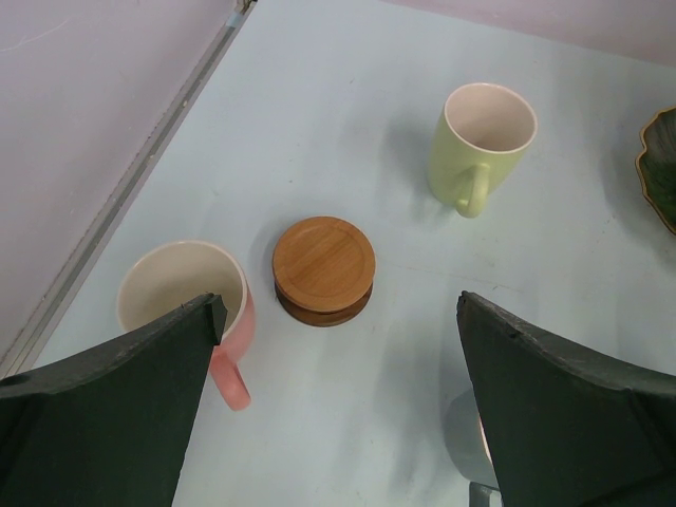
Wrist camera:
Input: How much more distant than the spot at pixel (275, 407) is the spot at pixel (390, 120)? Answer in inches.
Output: 5.7 inches
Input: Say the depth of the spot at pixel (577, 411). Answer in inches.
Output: 2.9 inches
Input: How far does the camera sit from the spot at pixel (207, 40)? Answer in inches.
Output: 22.8 inches
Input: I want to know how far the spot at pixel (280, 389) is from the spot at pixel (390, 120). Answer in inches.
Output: 12.6 inches
